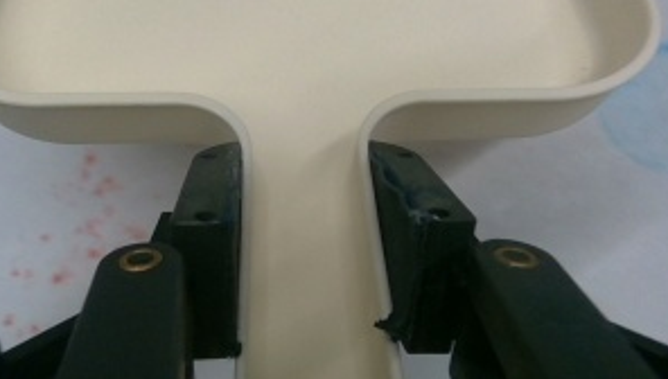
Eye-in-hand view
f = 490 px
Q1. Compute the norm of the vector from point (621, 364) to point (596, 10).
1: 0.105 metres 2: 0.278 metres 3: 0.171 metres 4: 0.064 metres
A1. 1: 0.105 metres

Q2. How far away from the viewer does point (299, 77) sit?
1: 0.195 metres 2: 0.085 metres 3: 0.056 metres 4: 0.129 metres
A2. 4: 0.129 metres

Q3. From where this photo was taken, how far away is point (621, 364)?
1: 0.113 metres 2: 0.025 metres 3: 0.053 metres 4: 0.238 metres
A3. 3: 0.053 metres

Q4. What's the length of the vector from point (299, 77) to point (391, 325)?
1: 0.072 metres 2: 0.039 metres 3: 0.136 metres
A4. 1: 0.072 metres

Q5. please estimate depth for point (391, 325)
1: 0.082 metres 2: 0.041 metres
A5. 1: 0.082 metres

